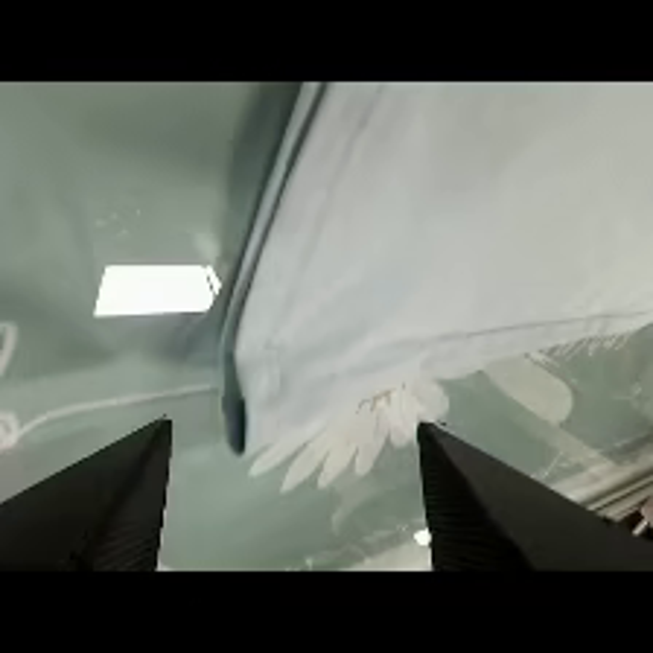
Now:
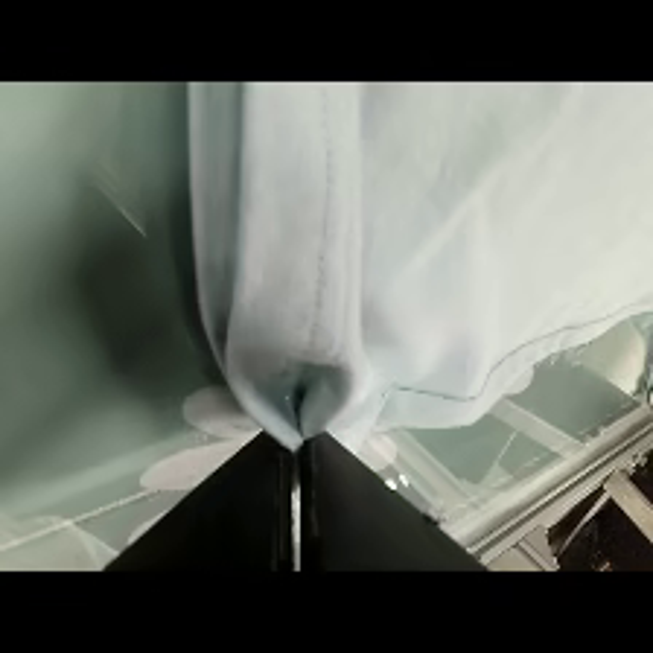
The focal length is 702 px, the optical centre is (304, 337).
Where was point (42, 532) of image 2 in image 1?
[144, 398]
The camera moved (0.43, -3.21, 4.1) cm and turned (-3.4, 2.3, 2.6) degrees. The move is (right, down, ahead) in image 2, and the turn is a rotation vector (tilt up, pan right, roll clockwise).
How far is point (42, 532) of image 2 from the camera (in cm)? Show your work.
In image 1: (144, 398)
Lens distortion: small
Without the rotation = (144, 398) rotated by (3.4, -2.3, -2.6) degrees = (117, 364)
Disparity in y = 364 - 532 = -168 px
Pixels from centre = 364 - 337 = 27 px
Depth = (focal length * move down - pixels from centre * move ahead) / disparity = (702 * (-3.21) - 27 * 4.1) / (-168) = (-2253.42 - 110.7) / (-168) = -2364.12 / (-168) = 14.1 cm
